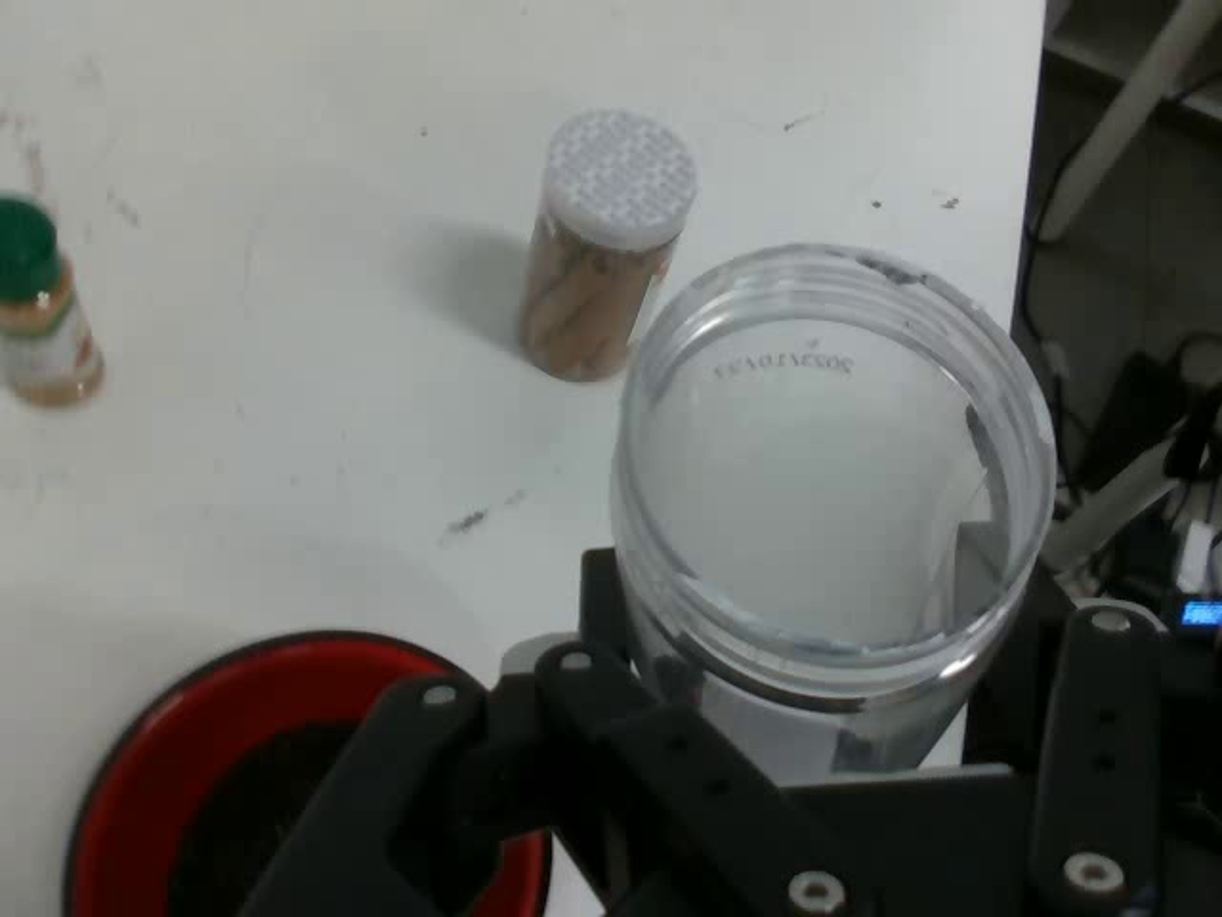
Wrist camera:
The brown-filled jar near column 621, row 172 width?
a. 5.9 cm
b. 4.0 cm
a
